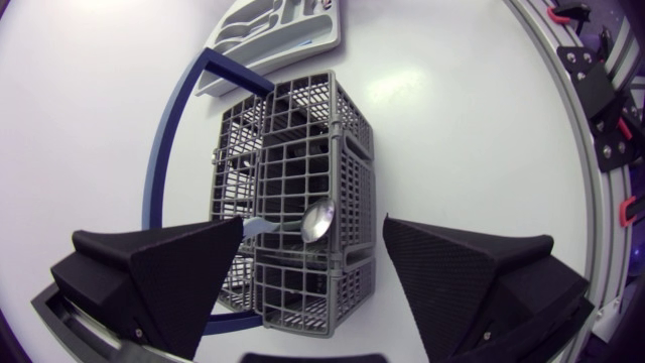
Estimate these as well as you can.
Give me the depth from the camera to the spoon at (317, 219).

about 144mm

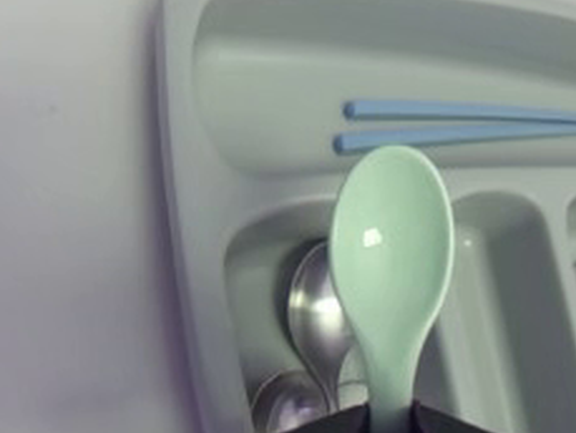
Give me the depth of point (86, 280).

about 167mm

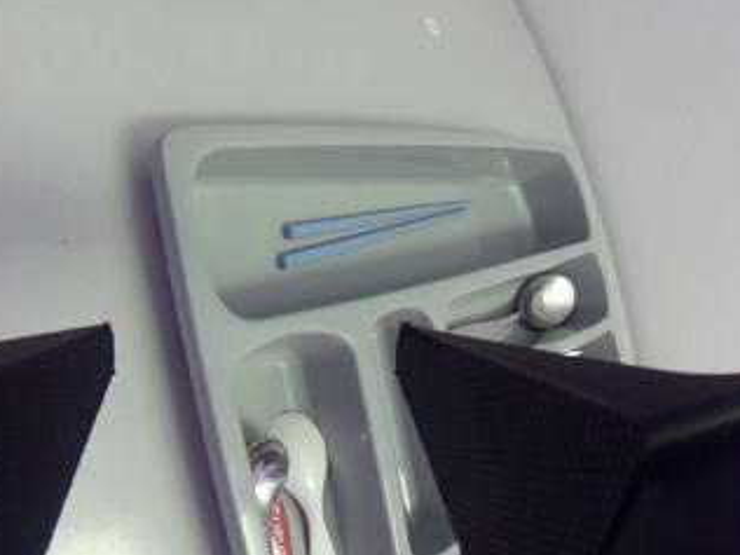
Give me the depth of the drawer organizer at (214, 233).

about 233mm

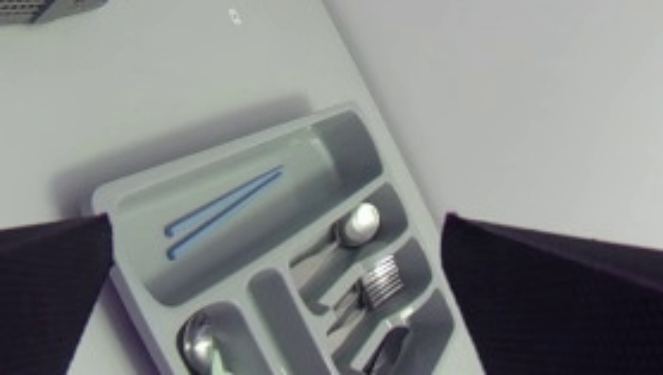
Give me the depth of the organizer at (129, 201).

about 323mm

